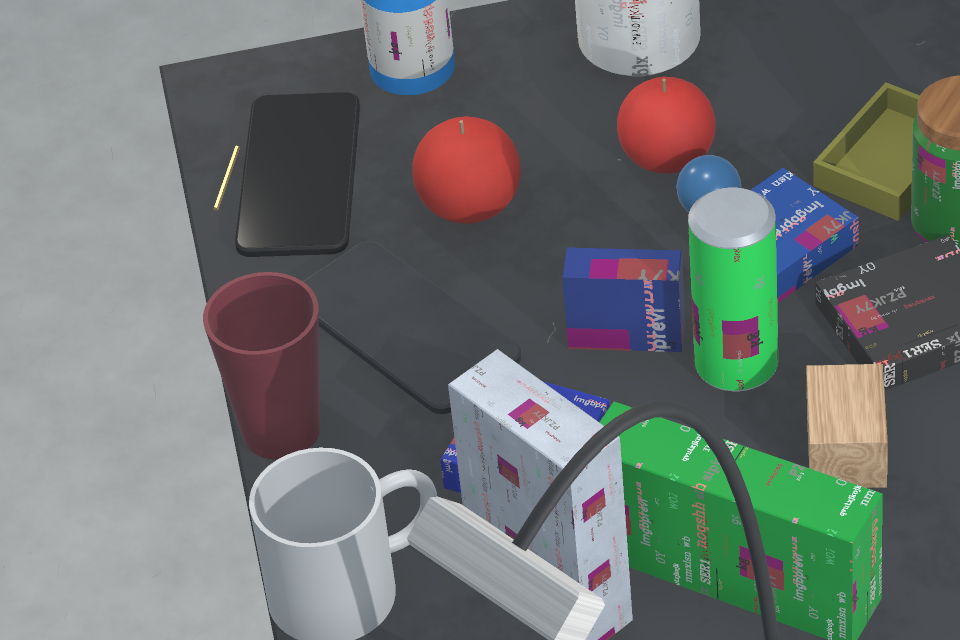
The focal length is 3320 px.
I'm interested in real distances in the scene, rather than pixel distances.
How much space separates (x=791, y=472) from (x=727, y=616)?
10.7 cm

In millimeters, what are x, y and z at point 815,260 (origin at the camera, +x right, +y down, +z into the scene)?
(218, -39, 2151)

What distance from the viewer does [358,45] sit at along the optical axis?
7.744 feet

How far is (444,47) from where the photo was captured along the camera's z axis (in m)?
2.306

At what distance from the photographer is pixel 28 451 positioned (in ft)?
11.033

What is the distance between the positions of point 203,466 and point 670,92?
1229mm

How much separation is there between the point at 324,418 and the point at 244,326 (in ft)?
0.276

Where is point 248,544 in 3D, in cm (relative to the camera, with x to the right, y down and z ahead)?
(-22.7, 22.0, 325.1)

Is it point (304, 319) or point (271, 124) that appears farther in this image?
point (271, 124)

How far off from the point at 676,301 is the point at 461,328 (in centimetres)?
14.6

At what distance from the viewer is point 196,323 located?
3474 mm

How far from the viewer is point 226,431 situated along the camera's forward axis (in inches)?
132.32

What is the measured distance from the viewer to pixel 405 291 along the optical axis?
7.117 ft

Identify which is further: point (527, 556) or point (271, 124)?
point (271, 124)

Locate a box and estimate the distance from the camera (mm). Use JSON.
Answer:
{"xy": [624, 299], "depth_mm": 2094}

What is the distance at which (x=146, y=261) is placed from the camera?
3.546 m

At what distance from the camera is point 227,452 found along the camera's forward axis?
3340 mm

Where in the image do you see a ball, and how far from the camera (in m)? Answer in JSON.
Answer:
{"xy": [705, 178], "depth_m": 2.177}

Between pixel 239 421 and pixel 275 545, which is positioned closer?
pixel 275 545
